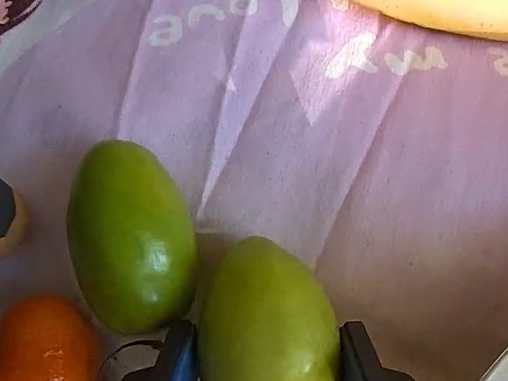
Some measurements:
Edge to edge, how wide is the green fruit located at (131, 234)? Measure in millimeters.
35 mm
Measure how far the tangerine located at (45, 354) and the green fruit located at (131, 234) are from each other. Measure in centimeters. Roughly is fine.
4 cm
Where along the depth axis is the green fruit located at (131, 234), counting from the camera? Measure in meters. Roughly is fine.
0.11 m
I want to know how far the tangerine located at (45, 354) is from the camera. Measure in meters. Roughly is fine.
0.11 m
